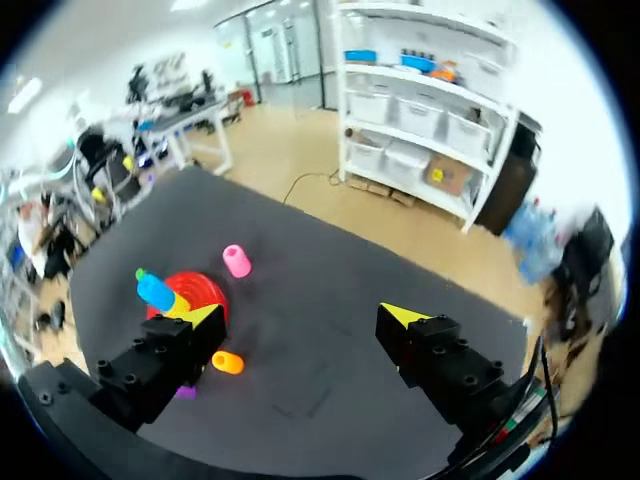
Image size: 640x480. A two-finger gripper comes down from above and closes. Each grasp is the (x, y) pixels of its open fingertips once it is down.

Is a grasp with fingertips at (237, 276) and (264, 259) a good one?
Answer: No

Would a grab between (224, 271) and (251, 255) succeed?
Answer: Yes

